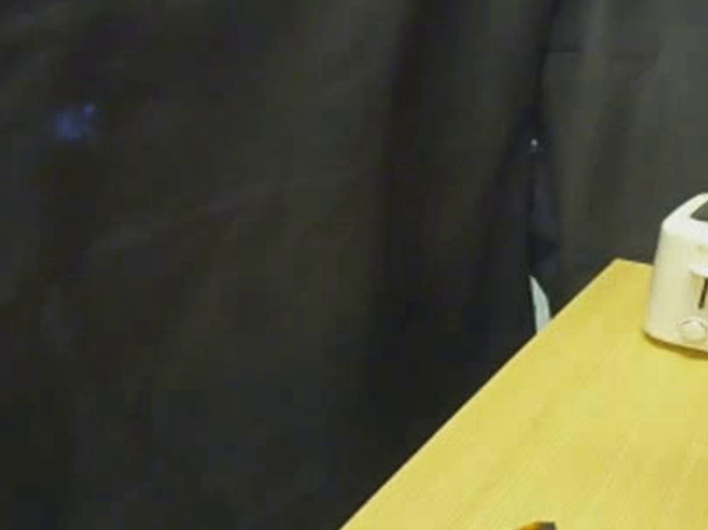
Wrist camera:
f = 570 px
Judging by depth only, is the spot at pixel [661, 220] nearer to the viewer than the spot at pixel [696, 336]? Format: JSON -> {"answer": false}
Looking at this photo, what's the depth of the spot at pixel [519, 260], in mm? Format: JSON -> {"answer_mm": 794}
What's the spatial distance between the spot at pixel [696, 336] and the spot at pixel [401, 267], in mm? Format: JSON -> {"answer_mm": 352}
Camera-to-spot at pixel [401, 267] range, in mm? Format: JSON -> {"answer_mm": 672}
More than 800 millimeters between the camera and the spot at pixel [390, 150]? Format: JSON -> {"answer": false}
